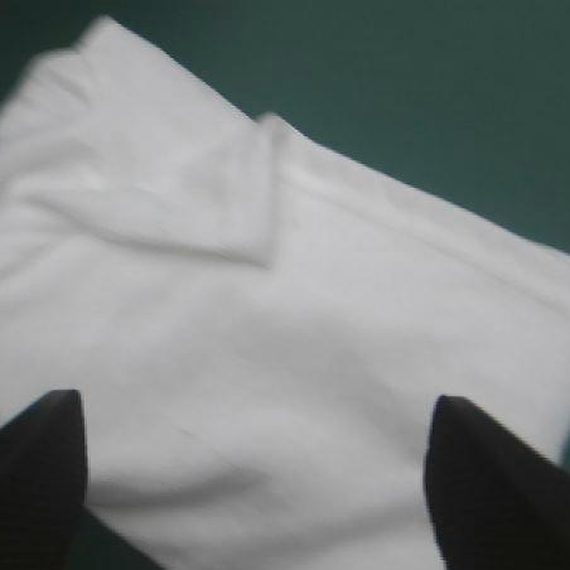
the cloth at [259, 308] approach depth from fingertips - 5 inches
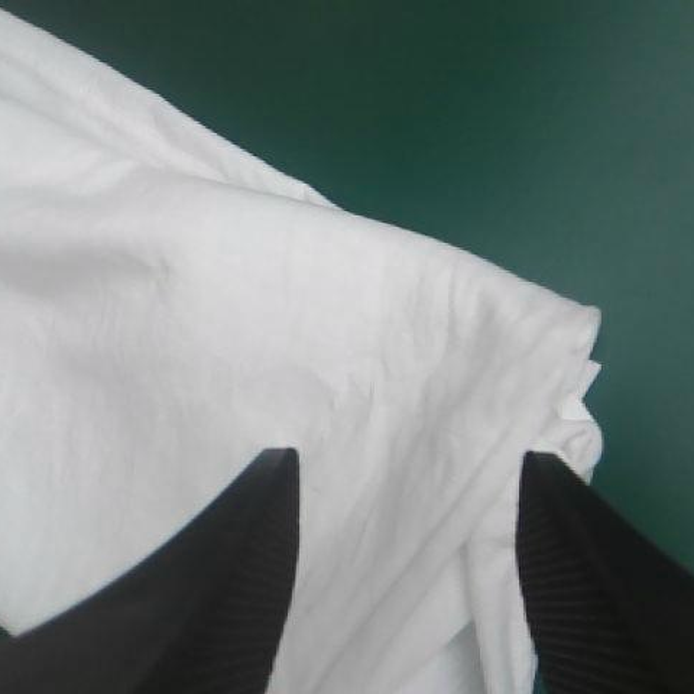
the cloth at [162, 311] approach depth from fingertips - 5 inches
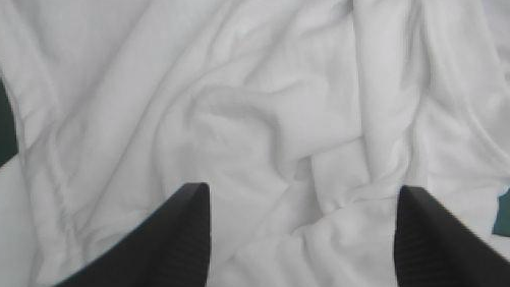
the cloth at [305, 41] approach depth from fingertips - 5 inches
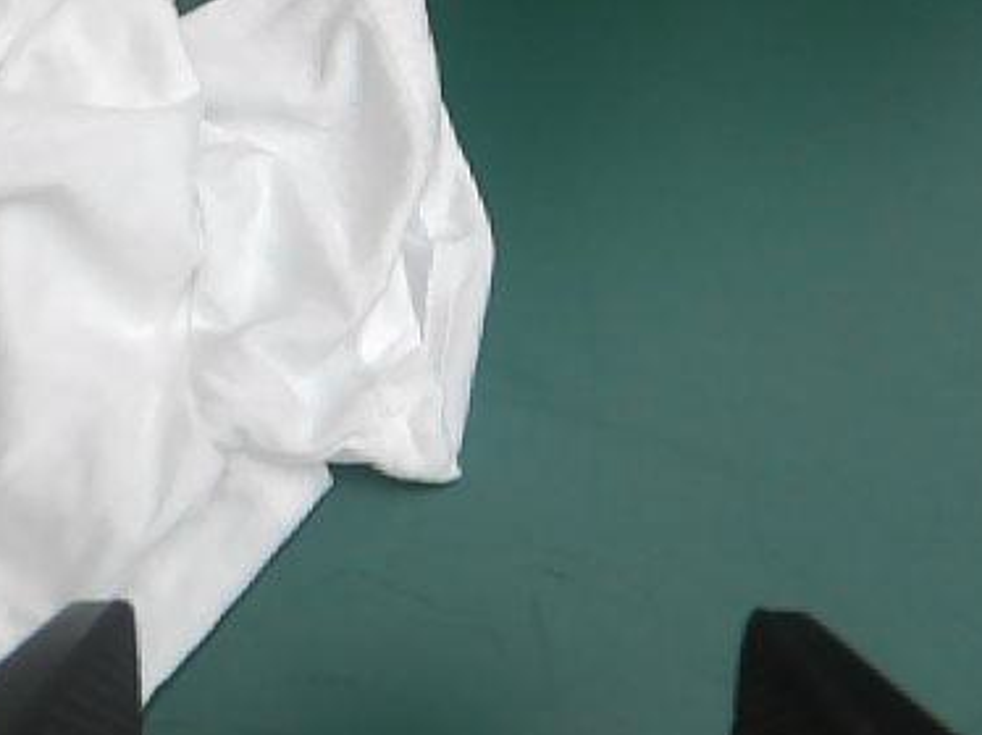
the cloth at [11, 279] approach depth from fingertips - 8 inches
